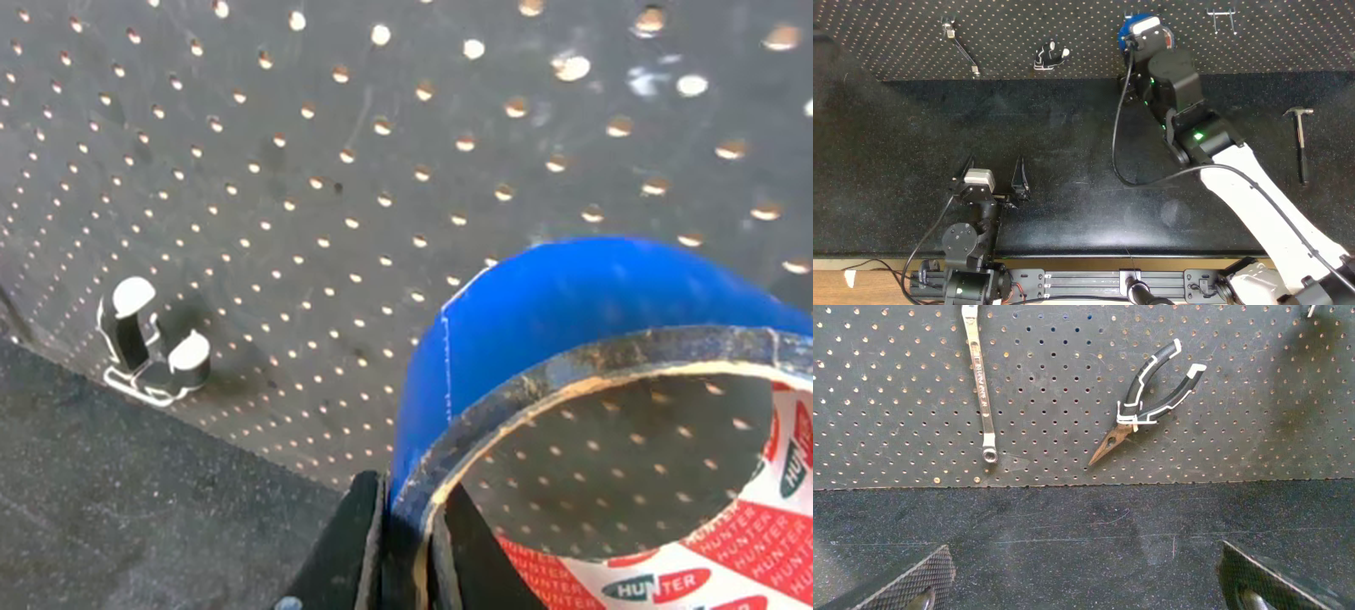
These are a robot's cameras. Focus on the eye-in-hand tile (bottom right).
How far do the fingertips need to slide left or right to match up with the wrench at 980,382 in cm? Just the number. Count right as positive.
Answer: -12.1
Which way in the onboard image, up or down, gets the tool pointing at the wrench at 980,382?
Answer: up
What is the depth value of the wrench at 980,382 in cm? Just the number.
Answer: 29.6
